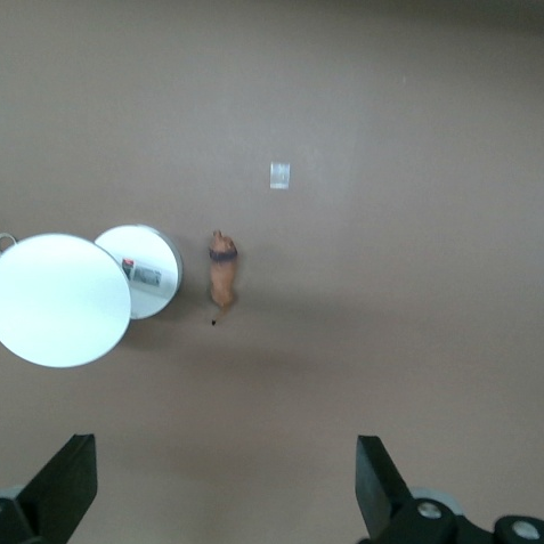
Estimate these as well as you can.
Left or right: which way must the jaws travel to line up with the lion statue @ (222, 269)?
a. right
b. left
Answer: b
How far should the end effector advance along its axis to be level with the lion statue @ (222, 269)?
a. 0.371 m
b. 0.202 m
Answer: a
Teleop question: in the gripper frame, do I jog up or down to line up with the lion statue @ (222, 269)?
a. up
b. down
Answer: a
